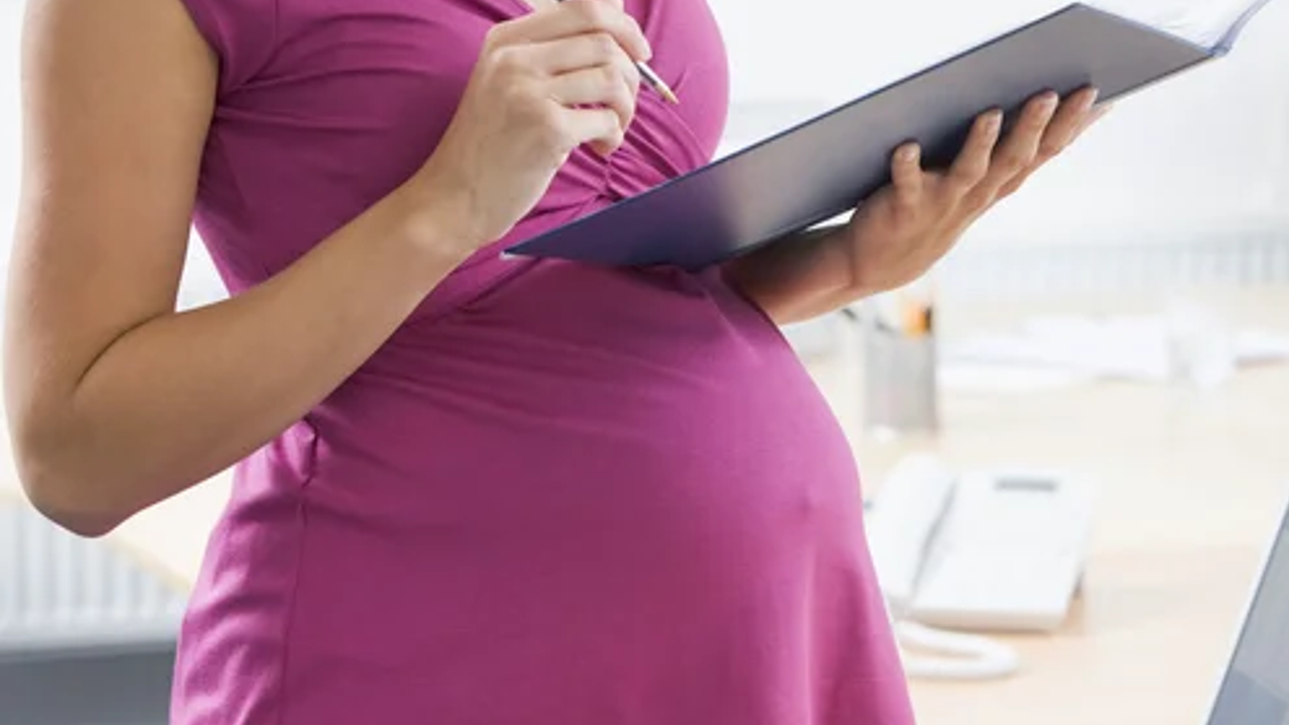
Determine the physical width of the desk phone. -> 0.16 meters
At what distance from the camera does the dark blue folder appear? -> 2.00 meters
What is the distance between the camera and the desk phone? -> 2.91 meters
